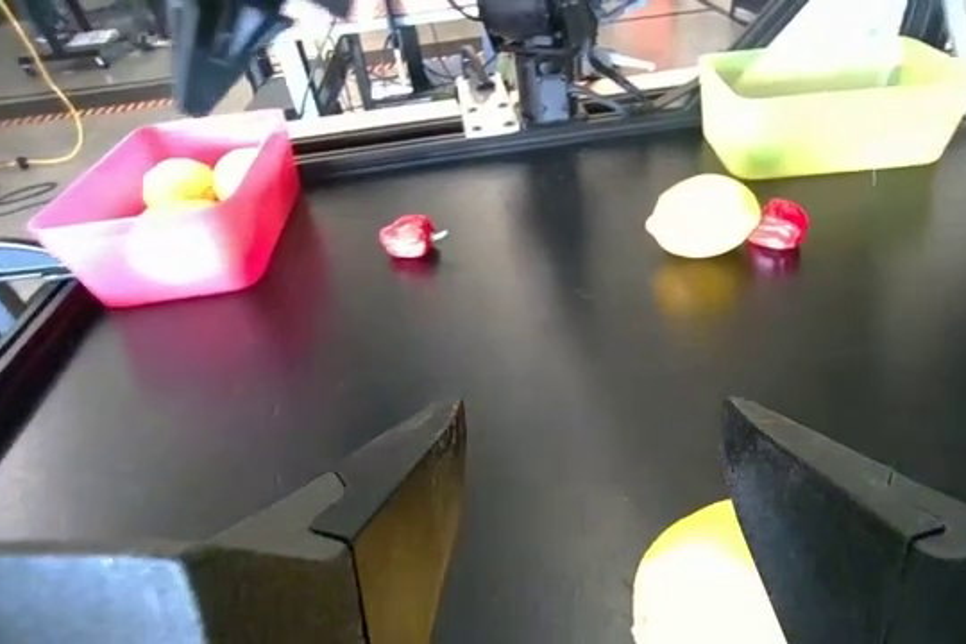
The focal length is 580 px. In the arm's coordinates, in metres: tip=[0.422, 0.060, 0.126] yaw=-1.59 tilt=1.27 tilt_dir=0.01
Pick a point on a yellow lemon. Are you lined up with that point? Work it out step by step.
Yellow lemon: pixel (705, 217)
Going straight down, the gripper lands: below the image
Offset right in the image ~ 0.078 m
Offset up in the image ~ 0.254 m
Image right, in the arm's axes = (cos(yaw), sin(yaw)) = (cos(-1.59), sin(-1.59)) = (-0.019, -1.000)
Image up, in the arm's axes = (-sin(yaw), cos(yaw)) = (1.000, -0.019)
Move = offset right * image right + offset up * image up = 0.078 * (-0.019, -1.000) + 0.254 * (1.000, -0.019) = (0.253, -0.083) m
Target = tip + move = (0.422, 0.060) + (0.253, -0.083) = (0.675, -0.023) m
Distance to move = sqrt(0.253**2 + (-0.083)**2) = 0.266 m
Lined up (within 0.02 m)? 0.266 >= 0.02, so no
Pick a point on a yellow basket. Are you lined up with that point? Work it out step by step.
Yellow basket: pixel (804, 126)
Going straight down, the gripper lands: below the image
Offset right in the image ~ 0.172 m
Offset up in the image ~ 0.353 m
Image right, in the arm's axes = (cos(yaw), sin(yaw)) = (cos(-1.59), sin(-1.59)) = (-0.019, -1.000)
Image up, in the arm's axes = (-sin(yaw), cos(yaw)) = (1.000, -0.019)
Move = offset right * image right + offset up * image up = 0.172 * (-0.019, -1.000) + 0.353 * (1.000, -0.019) = (0.350, -0.179) m
Target = tip + move = (0.422, 0.060) + (0.350, -0.179) = (0.772, -0.119) m
Distance to move = sqrt(0.350**2 + (-0.179)**2) = 0.393 m
Lined up (within 0.02 m)? 0.393 >= 0.02, so no
